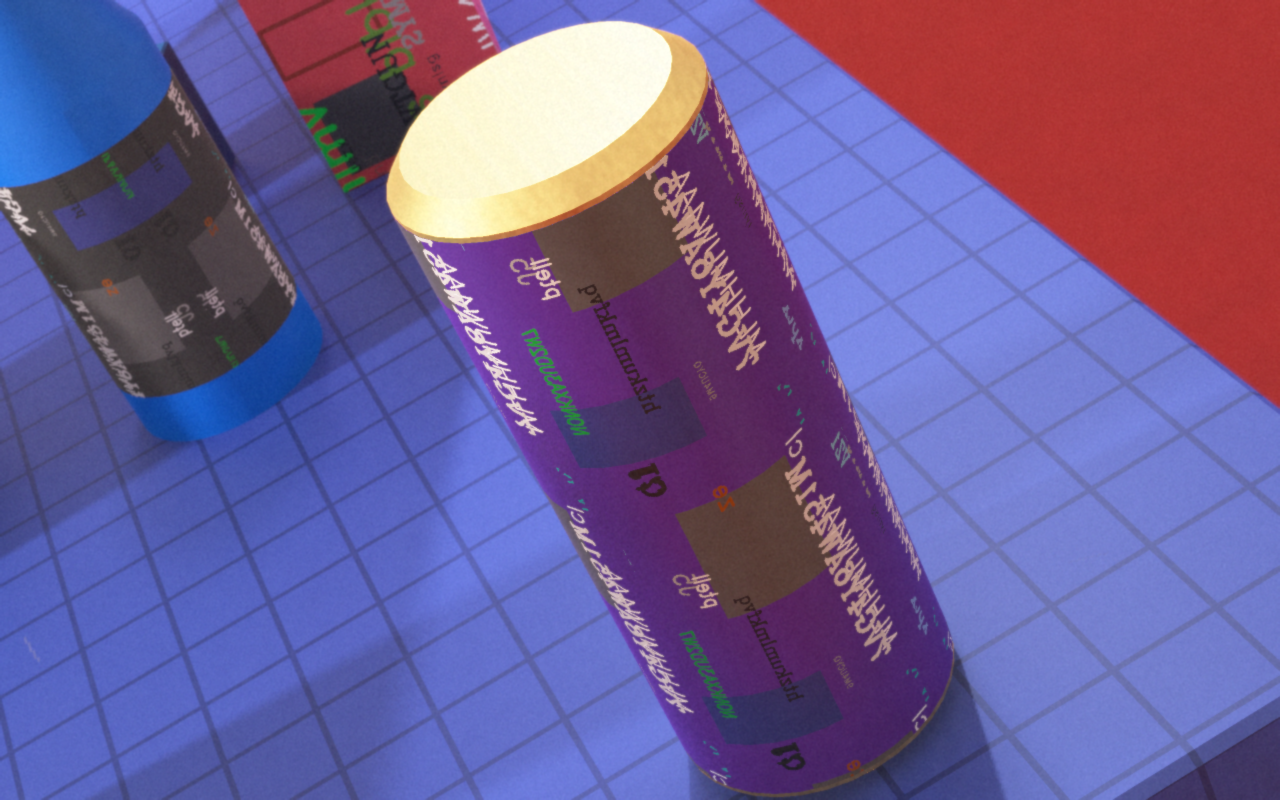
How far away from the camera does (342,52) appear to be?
24.93 inches

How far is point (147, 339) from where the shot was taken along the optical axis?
0.566 m

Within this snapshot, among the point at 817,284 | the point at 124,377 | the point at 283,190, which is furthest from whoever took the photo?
the point at 283,190

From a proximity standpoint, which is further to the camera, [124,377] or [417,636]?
[124,377]

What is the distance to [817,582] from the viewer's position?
1.259 ft

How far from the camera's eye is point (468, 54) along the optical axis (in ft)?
2.104

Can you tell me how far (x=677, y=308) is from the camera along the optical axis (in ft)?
1.148

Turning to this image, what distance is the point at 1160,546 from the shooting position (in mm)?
428

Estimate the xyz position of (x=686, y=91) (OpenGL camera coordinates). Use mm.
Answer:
(7, 46, -347)

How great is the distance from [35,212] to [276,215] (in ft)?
0.402

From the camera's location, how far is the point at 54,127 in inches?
20.93

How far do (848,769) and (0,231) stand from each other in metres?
0.412

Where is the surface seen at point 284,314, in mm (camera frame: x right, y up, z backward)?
(-88, 21, -583)

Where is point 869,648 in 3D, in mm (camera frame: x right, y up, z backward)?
(39, -42, -396)

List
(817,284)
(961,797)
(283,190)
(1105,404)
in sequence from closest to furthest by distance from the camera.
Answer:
(961,797)
(1105,404)
(817,284)
(283,190)

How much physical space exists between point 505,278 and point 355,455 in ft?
0.708

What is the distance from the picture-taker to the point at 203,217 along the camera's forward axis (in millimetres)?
559

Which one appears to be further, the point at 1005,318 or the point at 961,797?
the point at 1005,318

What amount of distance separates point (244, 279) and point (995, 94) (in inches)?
61.63

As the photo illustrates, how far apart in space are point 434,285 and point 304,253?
286 millimetres

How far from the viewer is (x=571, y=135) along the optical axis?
1.131 ft

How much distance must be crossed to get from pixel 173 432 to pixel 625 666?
177mm

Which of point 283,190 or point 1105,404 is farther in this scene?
point 283,190
